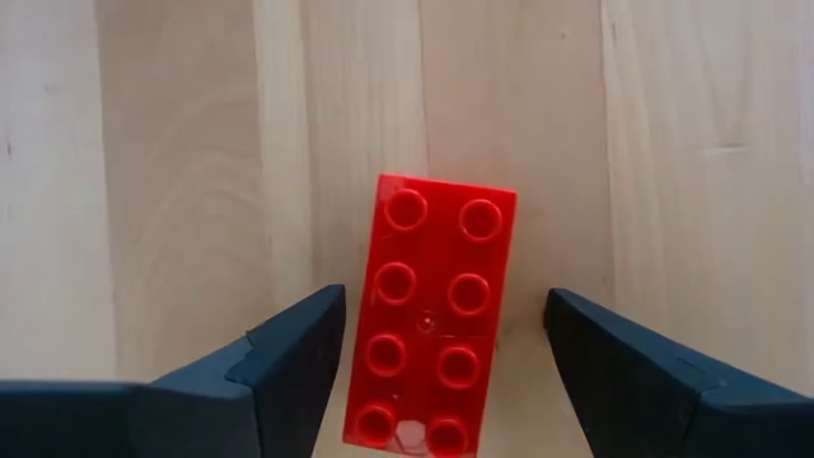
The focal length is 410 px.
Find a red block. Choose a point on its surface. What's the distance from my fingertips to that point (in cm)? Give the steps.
Where the fingertips would meet: at (449, 304), depth ~ 11.0 cm
Red block: at (436, 323), depth ~ 9.2 cm
Ahead = object depth - fingertip depth = 9.2 - 11.0 = -1.8 cm
Right of the fingertips ~ -0.4 cm
Down from the fingertips ~ 0.1 cm
Straight-line distance = sqrt(ahead**2 + right**2 + down**2) = sqrt((-1.8)**2 + (-0.4)**2 + 0.1**2) = 1.8 cm
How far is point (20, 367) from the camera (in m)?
0.122
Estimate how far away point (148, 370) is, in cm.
11.8
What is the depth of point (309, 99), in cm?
11.3
